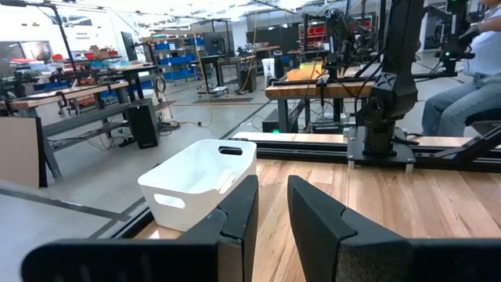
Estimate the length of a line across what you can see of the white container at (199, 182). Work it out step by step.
Actual span ≈ 21.7 cm
Edge pixels: (151, 210), (255, 146)
Span in pixels = √((255 - 151)² + (210 - 146)²) = 122 px
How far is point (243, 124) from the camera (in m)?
3.73
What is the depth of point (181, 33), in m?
5.17
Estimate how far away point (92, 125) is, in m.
3.73
